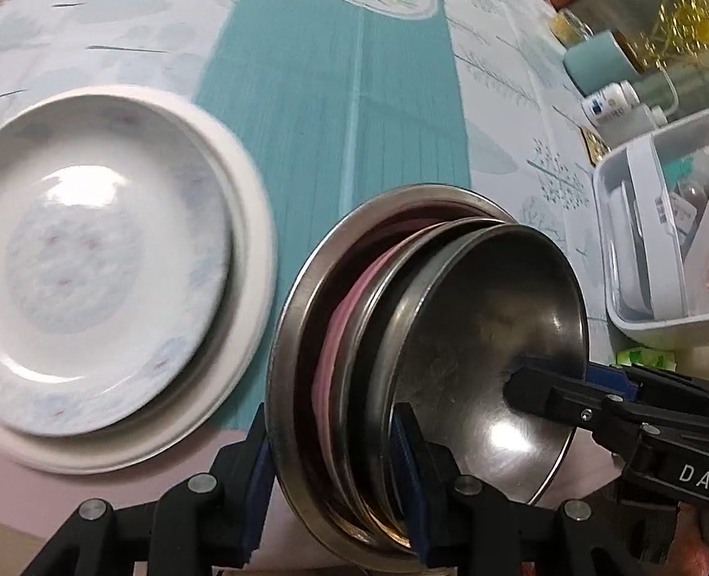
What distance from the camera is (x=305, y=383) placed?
0.102m

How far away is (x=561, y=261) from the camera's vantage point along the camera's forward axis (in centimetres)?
12.6

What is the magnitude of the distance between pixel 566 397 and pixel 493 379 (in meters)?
0.035

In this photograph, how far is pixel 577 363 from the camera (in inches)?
5.56

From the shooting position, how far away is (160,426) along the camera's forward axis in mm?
157

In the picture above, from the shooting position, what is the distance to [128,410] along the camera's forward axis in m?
0.139

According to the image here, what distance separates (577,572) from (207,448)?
7.40 inches

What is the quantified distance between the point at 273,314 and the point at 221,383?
0.177 ft

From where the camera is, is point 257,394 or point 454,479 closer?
point 454,479

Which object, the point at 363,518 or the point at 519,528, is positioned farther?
the point at 363,518

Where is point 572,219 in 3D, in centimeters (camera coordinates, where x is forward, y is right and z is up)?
(38.0, 25.6, 8.5)

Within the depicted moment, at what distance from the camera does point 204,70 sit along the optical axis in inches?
8.80

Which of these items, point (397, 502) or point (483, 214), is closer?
point (397, 502)

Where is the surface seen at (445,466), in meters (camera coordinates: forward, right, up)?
(0.082, 0.023, -0.043)

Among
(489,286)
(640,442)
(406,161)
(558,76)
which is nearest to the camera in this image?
(640,442)

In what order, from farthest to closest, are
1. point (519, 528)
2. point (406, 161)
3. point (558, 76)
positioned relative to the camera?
point (558, 76) → point (406, 161) → point (519, 528)

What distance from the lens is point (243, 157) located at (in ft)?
0.665

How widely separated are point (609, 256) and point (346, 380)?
1.452ft

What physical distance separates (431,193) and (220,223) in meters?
0.100

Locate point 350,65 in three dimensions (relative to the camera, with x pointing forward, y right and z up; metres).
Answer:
(0.280, -0.001, 0.191)

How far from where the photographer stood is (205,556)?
5.3cm

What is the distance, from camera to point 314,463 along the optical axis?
0.327 feet

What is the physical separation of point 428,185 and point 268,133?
149 millimetres
